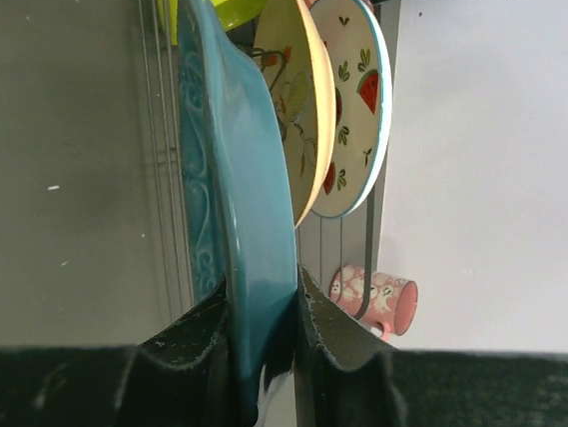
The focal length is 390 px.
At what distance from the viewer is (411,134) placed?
70.6 cm

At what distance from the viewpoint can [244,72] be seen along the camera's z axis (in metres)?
0.114

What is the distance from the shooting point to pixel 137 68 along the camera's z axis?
0.336m

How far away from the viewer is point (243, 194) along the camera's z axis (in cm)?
10.3

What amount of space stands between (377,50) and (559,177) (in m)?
0.454

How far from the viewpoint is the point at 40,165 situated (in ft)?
0.946

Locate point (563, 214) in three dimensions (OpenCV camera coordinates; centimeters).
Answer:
(41.1, 0.1, 57.2)

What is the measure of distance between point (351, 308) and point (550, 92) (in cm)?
43.1

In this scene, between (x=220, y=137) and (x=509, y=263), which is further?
(x=509, y=263)

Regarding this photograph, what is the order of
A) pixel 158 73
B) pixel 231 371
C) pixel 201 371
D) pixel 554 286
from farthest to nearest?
1. pixel 554 286
2. pixel 158 73
3. pixel 231 371
4. pixel 201 371

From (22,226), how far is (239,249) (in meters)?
0.259

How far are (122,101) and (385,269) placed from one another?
58.9cm

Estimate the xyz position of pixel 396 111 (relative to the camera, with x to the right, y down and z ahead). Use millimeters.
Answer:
(207, -187, 720)

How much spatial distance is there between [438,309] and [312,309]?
684 millimetres

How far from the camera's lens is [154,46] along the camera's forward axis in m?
0.344

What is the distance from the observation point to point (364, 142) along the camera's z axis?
0.951ft

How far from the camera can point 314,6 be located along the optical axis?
32.2cm

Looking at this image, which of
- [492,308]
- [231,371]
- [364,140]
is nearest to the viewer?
[231,371]

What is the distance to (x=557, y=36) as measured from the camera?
0.557 m

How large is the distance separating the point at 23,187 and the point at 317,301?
27.0cm

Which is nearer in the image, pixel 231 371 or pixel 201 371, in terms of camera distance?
pixel 201 371

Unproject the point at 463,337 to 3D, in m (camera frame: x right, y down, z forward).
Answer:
(0.316, 0.218, 0.682)

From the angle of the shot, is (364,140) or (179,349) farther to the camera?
(364,140)
